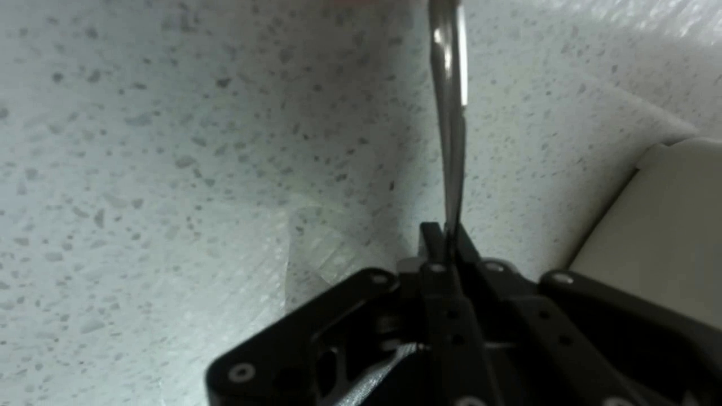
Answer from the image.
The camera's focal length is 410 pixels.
Along the camera's viewing axis, how much farther is the surface at (474, 144) than the strainer at (449, 124)?
[A] 0.016 metres [B] 0.005 metres [C] 0.009 metres [D] 0.027 metres
-> [D]
Say the depth of the surface at (450, 97).
[A] 0.266 metres [B] 0.140 metres
-> [B]
What depth would a depth sensor at the camera report for the surface at (77, 105)?
[A] 0.620 metres [B] 0.333 metres [C] 0.096 metres [D] 0.178 metres
-> [C]
How far off is the surface at (55, 220) from whoever took this picture?
[A] 0.107 metres [B] 0.208 metres
-> [A]
Pick the farther one: the surface at (164, 188) or the surface at (485, 88).
[A] the surface at (485, 88) [B] the surface at (164, 188)
-> [A]
What is the distance between the camera and the surface at (114, 70)?
[A] 0.047 metres [B] 0.096 metres
-> [B]
